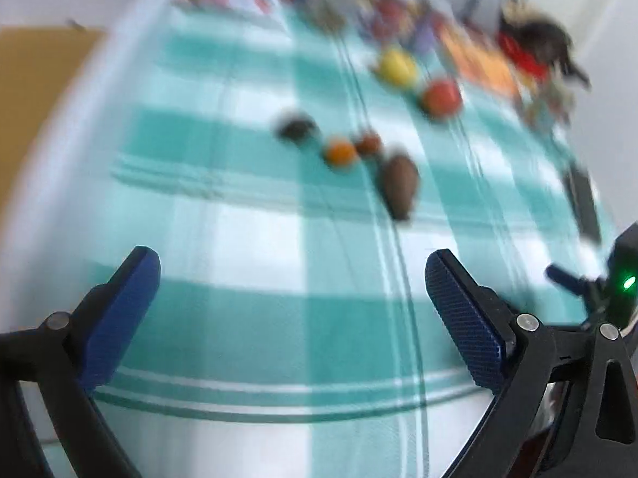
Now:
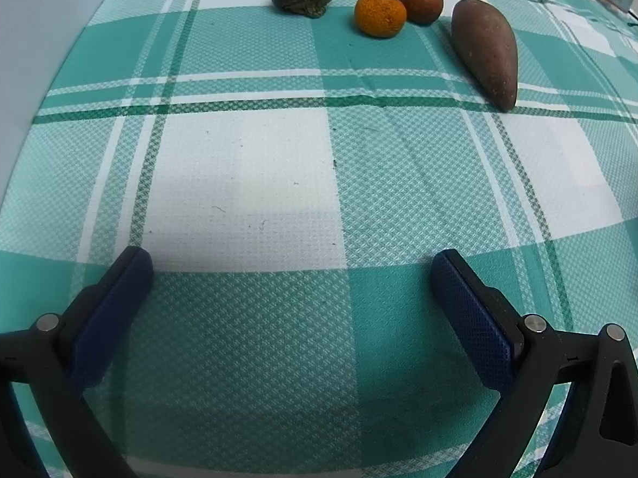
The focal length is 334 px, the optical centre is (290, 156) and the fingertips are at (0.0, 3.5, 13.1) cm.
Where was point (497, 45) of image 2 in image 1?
[404, 184]
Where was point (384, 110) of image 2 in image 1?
[330, 213]
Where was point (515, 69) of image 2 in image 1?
[412, 197]
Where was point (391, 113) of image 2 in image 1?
[333, 215]
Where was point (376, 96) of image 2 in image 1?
[326, 204]
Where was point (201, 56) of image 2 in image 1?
[227, 159]
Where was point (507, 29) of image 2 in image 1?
[415, 175]
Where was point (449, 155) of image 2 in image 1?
[361, 243]
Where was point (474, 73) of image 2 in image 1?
[387, 196]
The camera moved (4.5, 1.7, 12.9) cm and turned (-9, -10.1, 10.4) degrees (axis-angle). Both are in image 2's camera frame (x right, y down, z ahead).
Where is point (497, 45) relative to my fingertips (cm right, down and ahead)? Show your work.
In image 1: (404, 184)
Lens distortion: too large to triangulate
Depth by eye ≈ 15.1 cm
Right of the camera ≈ 11.4 cm
Down from the camera ≈ -6.1 cm
Offset = (right, down, depth) - fingertips = (11.4, -6.1, 15.1) - (0.0, 3.5, 13.1) = (11.4, -9.6, 2.0) cm
If I closed now, would that point be between the fingertips? no
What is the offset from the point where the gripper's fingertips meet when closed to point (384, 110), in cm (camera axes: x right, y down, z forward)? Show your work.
In image 1: (330, 213)
Lens distortion: too large to triangulate
Depth by eye ≈ 15.4 cm
Right of the camera ≈ 4.5 cm
Down from the camera ≈ -2.2 cm
Offset = (right, down, depth) - fingertips = (4.5, -2.2, 15.4) - (0.0, 3.5, 13.1) = (4.5, -5.7, 2.3) cm
If I closed now, would that point be between the fingertips? no
